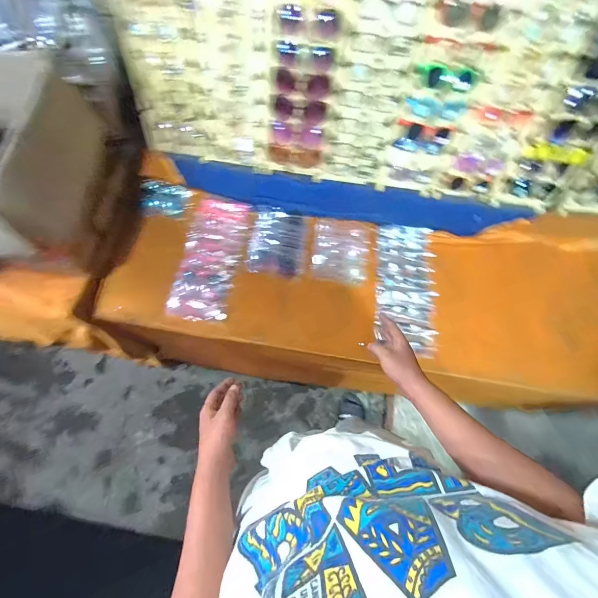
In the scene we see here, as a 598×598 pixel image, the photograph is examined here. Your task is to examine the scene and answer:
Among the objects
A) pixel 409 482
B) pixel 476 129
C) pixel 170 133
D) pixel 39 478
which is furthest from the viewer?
pixel 39 478

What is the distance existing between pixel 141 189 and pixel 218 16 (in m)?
0.475

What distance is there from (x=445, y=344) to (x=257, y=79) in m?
1.001

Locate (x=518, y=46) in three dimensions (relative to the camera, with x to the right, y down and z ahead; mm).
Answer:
(438, -505, 645)

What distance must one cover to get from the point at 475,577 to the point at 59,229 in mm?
869

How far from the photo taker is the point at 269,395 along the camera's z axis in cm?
148.2

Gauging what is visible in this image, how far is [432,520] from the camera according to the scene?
23.1cm

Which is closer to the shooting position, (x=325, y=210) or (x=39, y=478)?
(x=325, y=210)

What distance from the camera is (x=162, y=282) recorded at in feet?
2.777

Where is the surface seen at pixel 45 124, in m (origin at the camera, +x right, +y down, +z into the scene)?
(-0.499, -0.343, 0.636)

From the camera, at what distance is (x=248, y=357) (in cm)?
150.3

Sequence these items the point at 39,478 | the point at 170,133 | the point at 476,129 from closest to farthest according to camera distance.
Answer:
the point at 476,129 → the point at 170,133 → the point at 39,478

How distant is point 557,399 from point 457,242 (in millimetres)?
559

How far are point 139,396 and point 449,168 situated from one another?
1442mm

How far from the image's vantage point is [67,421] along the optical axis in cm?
136.7

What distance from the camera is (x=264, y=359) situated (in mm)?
1514

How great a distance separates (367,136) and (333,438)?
2.450 feet

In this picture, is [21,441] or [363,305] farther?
[21,441]

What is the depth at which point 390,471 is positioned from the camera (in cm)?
30.2

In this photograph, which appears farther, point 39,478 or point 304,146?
point 39,478

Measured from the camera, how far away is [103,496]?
1.294 meters

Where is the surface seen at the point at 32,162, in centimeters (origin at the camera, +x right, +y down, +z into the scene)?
(-51.3, -26.4, 62.2)

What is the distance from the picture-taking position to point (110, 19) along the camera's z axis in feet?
2.353
